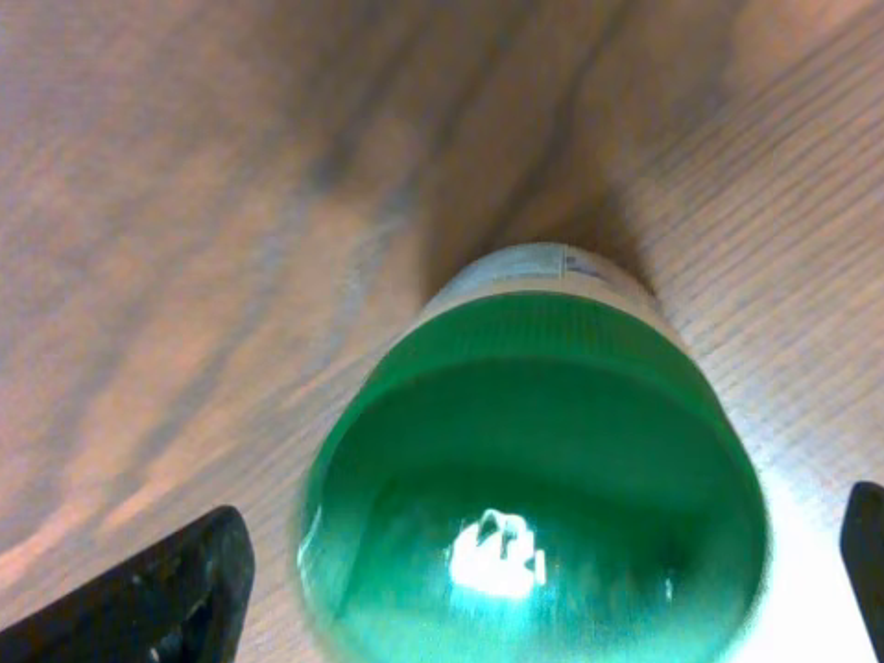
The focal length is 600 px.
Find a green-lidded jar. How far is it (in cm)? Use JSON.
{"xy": [534, 514], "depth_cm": 7.4}
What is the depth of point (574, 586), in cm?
7.6
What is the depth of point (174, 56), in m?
0.147
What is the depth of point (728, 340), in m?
0.158
